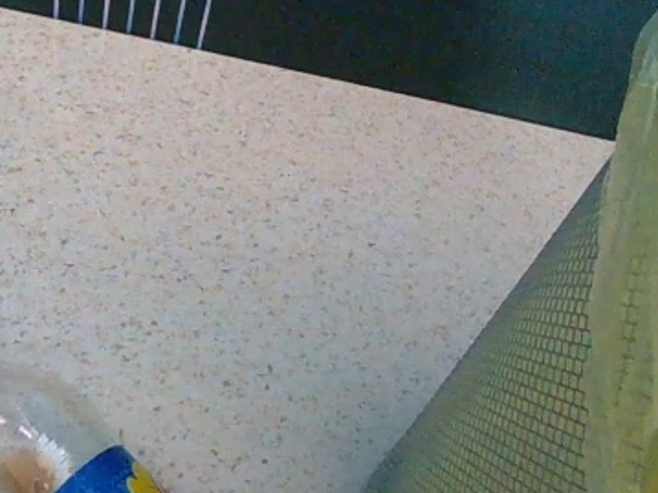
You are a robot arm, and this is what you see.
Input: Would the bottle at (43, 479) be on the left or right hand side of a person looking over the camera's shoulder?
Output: left
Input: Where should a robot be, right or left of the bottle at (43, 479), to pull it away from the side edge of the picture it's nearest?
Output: right
